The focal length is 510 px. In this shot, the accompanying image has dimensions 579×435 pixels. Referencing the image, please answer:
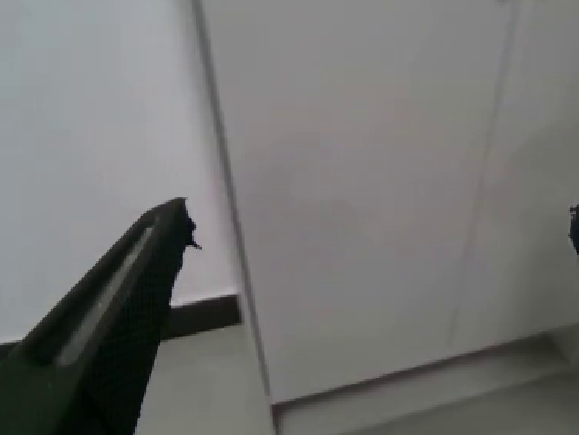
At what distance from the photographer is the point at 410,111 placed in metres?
0.35

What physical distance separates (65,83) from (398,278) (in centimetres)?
37.1

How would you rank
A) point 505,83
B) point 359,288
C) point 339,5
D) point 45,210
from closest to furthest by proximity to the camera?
1. point 339,5
2. point 505,83
3. point 359,288
4. point 45,210

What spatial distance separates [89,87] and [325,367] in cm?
36.5

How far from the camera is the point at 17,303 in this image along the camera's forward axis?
64.4 cm

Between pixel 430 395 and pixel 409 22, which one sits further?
pixel 430 395

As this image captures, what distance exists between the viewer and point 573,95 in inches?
14.80

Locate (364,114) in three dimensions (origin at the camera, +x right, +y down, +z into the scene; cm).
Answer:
(5.1, -7.0, 34.4)

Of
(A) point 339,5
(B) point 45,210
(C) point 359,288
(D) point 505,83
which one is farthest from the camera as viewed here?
(B) point 45,210

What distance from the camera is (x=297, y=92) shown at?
1.056ft

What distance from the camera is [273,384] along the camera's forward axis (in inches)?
20.05

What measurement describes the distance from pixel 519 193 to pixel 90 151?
17.03 inches

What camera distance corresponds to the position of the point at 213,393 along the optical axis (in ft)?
2.18

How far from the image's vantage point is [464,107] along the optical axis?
0.36 meters

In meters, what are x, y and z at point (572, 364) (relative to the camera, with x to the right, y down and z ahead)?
(0.393, 0.204, 0.656)

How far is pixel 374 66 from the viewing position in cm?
32.5

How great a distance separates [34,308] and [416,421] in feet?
1.64

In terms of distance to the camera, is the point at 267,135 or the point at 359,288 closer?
the point at 267,135

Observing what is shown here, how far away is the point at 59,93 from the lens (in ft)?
1.71

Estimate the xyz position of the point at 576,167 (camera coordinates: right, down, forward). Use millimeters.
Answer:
(253, -45, 422)

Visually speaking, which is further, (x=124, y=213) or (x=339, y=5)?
(x=124, y=213)

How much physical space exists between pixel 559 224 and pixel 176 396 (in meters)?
0.51

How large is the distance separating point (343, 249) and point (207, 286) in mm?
326
